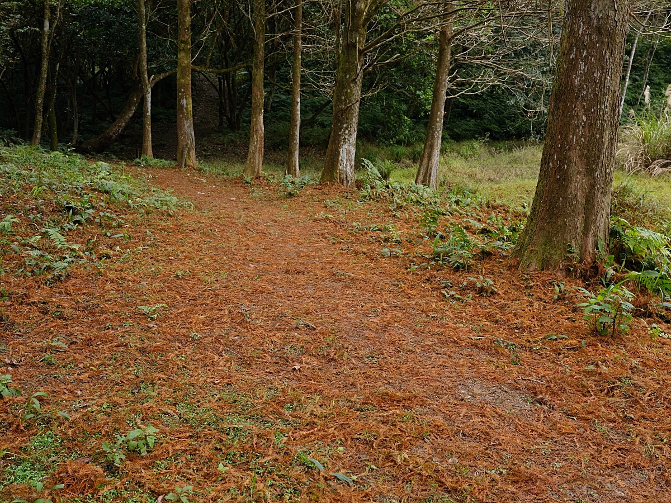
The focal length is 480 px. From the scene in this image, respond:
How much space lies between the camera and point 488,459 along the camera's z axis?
2721 millimetres

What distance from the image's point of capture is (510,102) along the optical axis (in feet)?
64.2

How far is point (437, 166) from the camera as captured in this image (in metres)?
12.6

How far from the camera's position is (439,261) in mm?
5926

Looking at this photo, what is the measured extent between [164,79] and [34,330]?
28507 mm

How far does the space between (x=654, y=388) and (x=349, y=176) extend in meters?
8.55

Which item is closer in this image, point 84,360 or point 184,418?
point 184,418

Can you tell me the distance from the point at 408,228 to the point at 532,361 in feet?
13.7

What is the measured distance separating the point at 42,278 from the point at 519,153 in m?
17.3

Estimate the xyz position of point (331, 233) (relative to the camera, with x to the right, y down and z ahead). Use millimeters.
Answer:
(-57, -278, 7598)

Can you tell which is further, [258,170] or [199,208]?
[258,170]

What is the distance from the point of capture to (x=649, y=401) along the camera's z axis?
332 cm

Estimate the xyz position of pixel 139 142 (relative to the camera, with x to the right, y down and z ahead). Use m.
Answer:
(-10.14, -5.65, 24.88)

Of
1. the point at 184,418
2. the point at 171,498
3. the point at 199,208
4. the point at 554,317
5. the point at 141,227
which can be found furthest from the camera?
the point at 199,208

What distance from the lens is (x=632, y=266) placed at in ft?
17.8

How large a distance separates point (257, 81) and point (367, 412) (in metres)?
11.5

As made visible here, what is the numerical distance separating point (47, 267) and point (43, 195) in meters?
2.44

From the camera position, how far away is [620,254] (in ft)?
17.9

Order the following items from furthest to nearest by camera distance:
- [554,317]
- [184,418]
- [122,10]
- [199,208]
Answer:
[122,10], [199,208], [554,317], [184,418]

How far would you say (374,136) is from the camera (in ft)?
77.0

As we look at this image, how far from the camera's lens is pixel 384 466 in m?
2.62

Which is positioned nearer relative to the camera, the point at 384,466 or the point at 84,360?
the point at 384,466

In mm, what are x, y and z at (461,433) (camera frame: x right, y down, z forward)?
(766, 1114, 2934)
